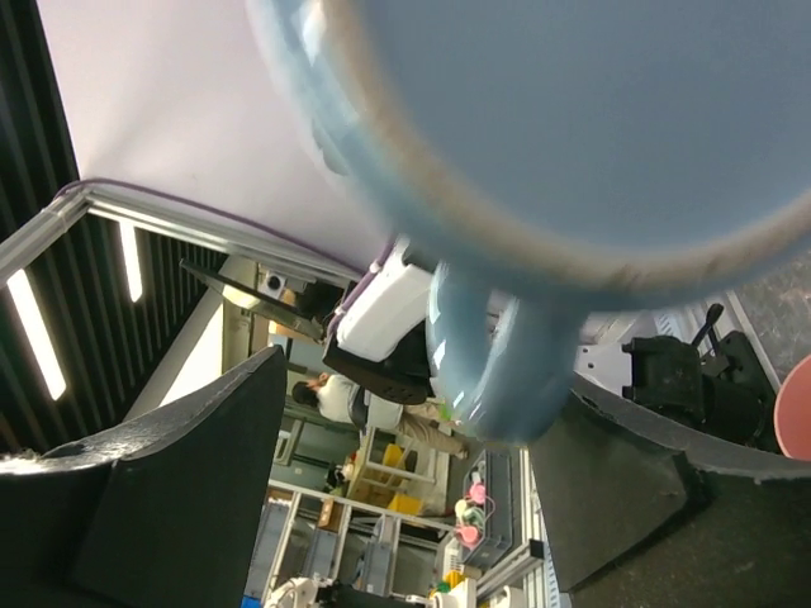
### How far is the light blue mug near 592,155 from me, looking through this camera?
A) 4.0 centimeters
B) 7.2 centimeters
B

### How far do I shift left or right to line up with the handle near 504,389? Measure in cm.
right: 2.0 centimeters

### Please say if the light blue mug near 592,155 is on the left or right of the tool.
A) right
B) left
A

